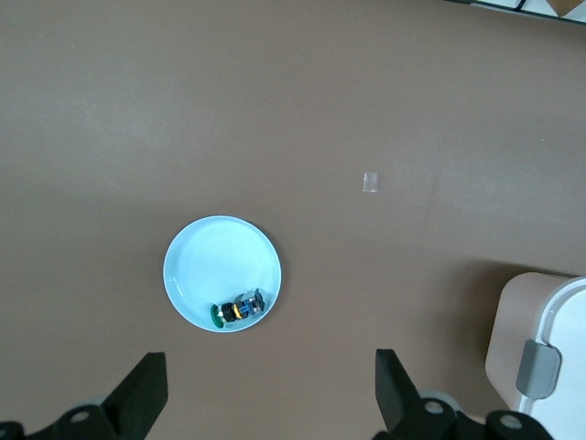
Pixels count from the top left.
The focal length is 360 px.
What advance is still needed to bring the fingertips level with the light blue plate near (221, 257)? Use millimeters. approximately 396 millimeters
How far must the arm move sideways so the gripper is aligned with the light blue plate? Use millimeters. 109 millimeters to the left
